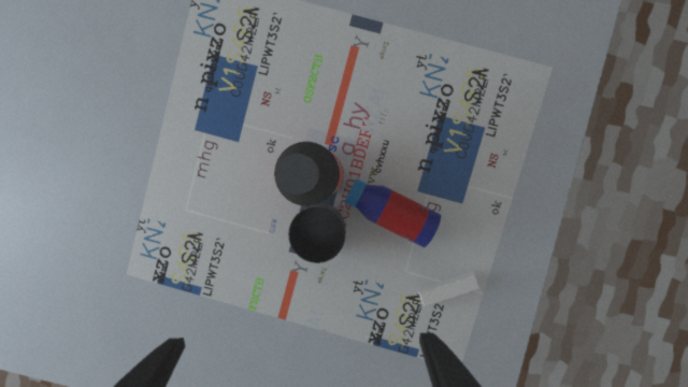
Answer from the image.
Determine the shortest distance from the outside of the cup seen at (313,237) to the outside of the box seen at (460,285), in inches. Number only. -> 4
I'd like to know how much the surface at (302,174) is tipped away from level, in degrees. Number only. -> 0
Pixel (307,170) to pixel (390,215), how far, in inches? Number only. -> 6
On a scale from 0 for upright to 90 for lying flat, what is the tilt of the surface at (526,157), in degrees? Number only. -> 89
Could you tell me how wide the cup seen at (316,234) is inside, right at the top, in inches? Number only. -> 2
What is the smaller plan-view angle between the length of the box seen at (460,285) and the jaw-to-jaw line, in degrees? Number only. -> 19
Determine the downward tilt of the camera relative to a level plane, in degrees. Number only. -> 86
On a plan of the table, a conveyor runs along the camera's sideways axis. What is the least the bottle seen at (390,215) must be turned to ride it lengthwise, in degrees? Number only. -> 26
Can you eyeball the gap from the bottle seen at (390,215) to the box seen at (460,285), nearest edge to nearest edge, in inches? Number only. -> 2
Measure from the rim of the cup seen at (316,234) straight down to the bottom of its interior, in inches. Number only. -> 2
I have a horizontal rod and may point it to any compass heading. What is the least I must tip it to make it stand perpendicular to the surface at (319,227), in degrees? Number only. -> 90
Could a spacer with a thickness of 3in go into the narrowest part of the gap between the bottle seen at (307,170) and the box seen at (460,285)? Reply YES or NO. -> YES
